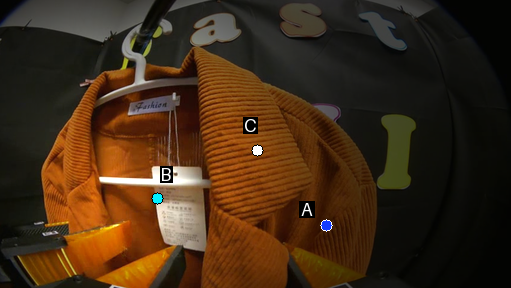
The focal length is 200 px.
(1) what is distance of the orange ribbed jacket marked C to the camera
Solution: 0.104 m
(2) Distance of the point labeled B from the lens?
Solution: 0.150 m
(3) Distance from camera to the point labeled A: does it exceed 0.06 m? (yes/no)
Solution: yes
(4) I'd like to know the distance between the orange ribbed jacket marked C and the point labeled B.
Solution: 0.113 m
